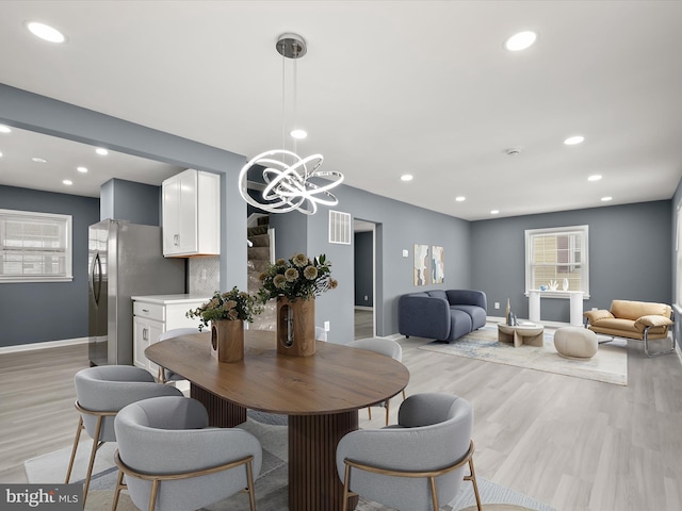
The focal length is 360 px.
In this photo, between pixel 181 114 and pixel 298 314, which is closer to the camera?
pixel 298 314

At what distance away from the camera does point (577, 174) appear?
4758mm

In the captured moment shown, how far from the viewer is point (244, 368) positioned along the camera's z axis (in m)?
1.86

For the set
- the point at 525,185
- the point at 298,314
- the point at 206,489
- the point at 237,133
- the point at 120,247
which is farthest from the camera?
the point at 525,185

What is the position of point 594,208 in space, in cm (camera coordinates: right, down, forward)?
(512, -96, 729)

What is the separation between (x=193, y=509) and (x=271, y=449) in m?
1.30

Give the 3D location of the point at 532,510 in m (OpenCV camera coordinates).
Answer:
(1.00, 1.33, 1.88)

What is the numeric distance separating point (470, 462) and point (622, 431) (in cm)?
215

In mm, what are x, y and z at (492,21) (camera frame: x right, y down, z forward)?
(767, -1181, 1821)

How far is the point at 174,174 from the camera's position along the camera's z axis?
15.4 ft

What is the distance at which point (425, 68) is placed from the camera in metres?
2.26

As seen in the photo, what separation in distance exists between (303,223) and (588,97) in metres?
3.30

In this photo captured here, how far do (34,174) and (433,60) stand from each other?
5.32m

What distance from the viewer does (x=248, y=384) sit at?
1604 millimetres

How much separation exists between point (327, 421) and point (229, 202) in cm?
277

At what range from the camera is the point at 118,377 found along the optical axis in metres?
2.14

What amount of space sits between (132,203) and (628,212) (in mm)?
8633

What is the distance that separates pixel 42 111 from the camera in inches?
102

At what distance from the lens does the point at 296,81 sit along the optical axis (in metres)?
2.40

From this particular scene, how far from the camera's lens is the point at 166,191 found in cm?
447

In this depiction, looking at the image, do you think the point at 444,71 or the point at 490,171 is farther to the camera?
the point at 490,171

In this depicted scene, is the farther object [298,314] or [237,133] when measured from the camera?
[237,133]

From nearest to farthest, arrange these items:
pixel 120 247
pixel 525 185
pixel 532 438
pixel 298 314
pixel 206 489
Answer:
pixel 206 489 → pixel 298 314 → pixel 532 438 → pixel 120 247 → pixel 525 185
